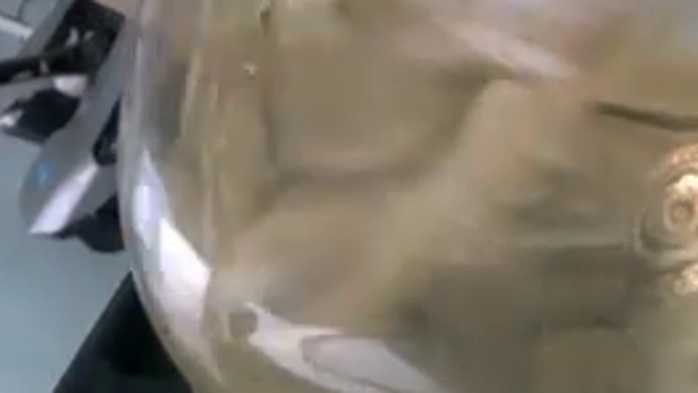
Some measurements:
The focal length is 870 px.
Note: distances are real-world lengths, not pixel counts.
d(pixel <14, 383>, pixel <33, 41>) - 2.4ft
camera-to-pixel <14, 383> distance - 6.4ft
depth at pixel <3, 258> - 7.2ft
viewer distance to pixel <41, 211> - 5.6ft
